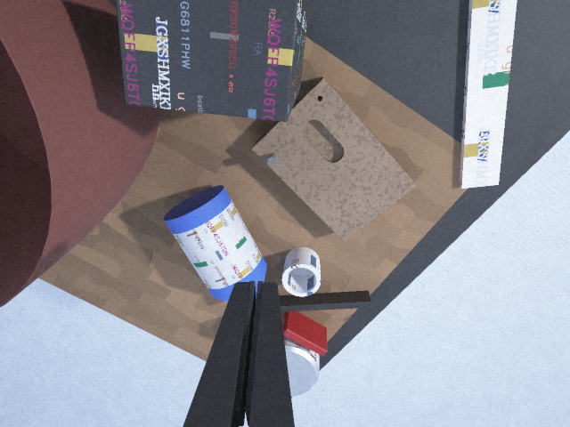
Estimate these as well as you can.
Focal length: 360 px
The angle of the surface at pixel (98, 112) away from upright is 1°.
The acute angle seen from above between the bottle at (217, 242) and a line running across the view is 65°.
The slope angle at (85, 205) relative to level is 89°.
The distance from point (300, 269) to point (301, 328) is 7 cm.
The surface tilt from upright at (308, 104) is 90°.
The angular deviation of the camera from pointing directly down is 25°.
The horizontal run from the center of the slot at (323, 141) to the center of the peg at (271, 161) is 5 cm.
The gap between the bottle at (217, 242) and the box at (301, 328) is 3 cm.
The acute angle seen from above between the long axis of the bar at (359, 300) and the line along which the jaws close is 8°.
